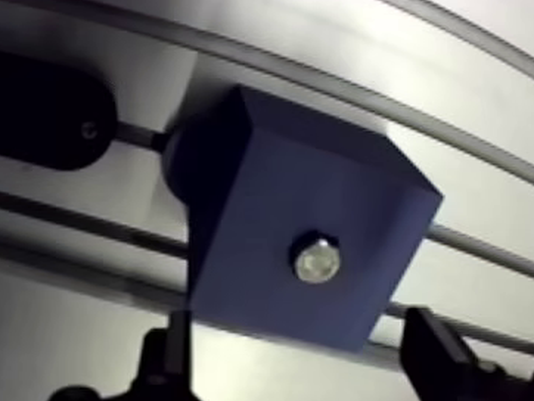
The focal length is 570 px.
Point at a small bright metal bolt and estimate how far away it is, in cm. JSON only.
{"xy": [316, 249], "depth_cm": 19.8}
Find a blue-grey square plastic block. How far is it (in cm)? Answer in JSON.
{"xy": [288, 179], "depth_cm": 18.9}
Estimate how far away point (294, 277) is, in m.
0.208
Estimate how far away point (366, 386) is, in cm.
31.7
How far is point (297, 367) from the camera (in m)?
0.308
